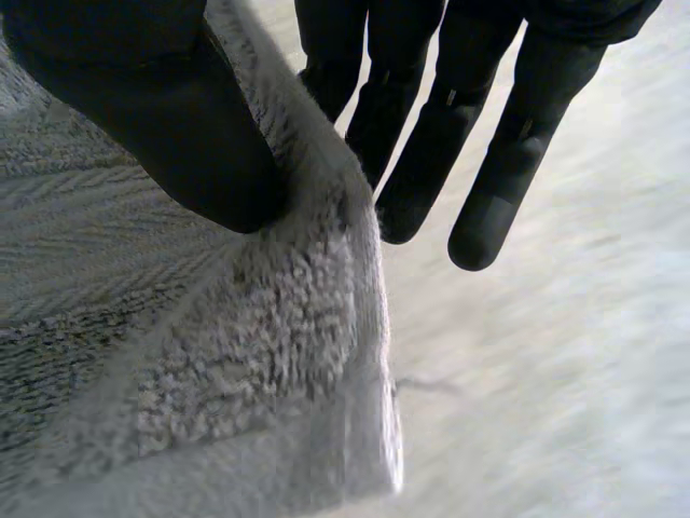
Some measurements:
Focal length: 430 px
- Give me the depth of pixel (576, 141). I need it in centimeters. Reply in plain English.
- Relative to the camera, pixel (576, 141) sits at a depth of 34.3 cm.
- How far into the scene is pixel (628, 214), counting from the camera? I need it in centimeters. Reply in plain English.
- Pixel (628, 214) sits 33.7 cm from the camera.
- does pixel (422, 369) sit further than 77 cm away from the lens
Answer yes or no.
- No.
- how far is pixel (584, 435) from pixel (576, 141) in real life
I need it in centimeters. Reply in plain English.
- A straight line from pixel (576, 141) to pixel (584, 435) would be 22.9 cm long.
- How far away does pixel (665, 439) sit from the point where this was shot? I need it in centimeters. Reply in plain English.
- The camera's distance to pixel (665, 439) comes out to 31.8 cm.
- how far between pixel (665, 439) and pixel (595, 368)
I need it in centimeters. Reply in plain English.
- The Euclidean distance from pixel (665, 439) to pixel (595, 368) measures 7.3 cm.
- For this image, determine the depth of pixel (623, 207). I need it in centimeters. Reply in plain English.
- Pixel (623, 207) has a depth from the camera of 33.8 cm.
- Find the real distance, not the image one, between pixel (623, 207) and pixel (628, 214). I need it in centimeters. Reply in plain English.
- The real-world distance between pixel (623, 207) and pixel (628, 214) is approximately 0.6 cm.
